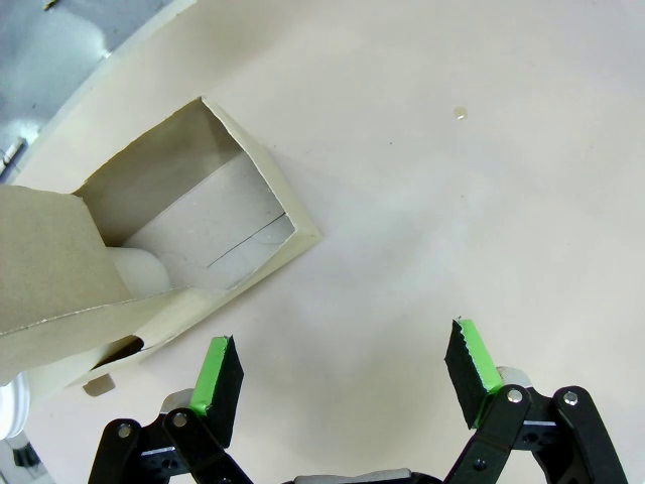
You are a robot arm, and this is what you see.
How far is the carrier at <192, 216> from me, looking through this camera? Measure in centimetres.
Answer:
about 25.1 centimeters
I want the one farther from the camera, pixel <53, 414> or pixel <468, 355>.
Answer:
pixel <53, 414>
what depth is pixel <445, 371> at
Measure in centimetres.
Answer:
about 22.2 centimeters
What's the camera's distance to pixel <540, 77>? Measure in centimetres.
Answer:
about 22.2 centimeters
